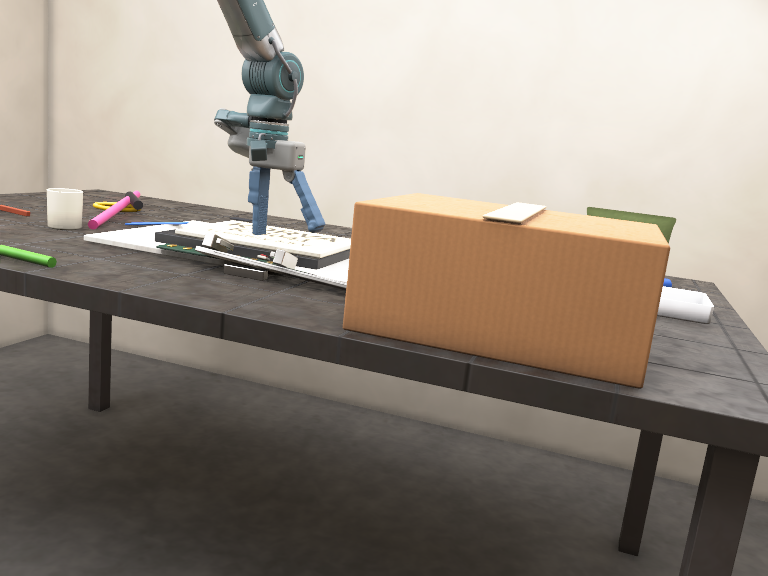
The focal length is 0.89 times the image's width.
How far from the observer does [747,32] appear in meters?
2.003

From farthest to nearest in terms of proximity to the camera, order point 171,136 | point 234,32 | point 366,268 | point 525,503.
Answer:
point 171,136, point 525,503, point 234,32, point 366,268

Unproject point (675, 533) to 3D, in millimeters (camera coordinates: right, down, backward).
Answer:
(830, 699, -1954)

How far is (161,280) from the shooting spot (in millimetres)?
1131

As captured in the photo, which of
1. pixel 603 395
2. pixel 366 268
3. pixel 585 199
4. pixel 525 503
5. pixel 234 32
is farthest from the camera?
pixel 585 199

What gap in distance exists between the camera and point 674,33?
6.772ft

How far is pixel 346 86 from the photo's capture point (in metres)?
2.421

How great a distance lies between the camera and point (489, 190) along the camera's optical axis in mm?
2322

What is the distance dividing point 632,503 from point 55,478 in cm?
156.0

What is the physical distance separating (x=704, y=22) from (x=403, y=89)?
0.947 meters

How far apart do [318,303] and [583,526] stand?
125.8cm

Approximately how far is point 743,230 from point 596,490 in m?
0.921

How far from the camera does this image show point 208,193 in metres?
2.674

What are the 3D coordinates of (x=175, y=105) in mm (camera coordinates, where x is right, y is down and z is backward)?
(-807, -707, -2655)

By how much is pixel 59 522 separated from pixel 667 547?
1.593 meters

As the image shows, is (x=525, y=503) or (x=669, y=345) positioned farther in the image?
(x=525, y=503)

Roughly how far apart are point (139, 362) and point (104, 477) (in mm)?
963

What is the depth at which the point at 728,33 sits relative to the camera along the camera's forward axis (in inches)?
79.48

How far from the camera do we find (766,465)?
7.173ft

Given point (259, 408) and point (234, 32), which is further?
point (259, 408)

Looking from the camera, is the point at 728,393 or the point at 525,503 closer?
the point at 728,393

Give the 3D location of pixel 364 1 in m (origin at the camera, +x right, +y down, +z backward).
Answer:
(-0.067, -0.982, -2.350)

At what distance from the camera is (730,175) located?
2080 mm
